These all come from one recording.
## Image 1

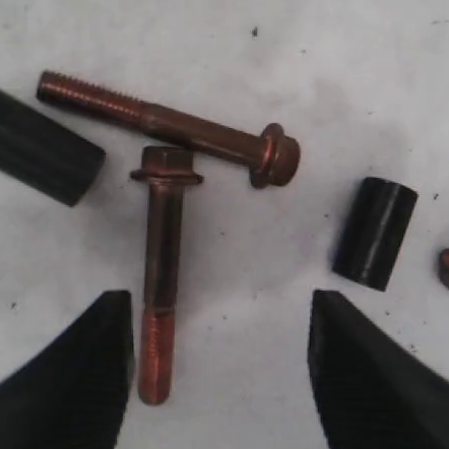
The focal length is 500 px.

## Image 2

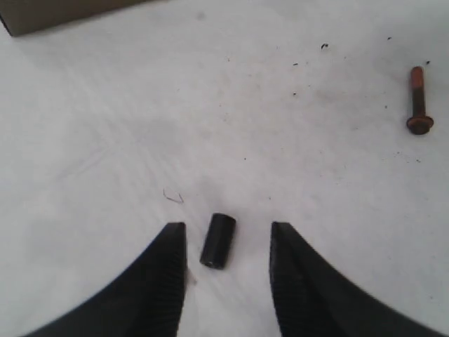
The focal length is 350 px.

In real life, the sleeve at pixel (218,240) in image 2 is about 37mm long.
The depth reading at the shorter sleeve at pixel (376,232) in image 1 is 158mm.
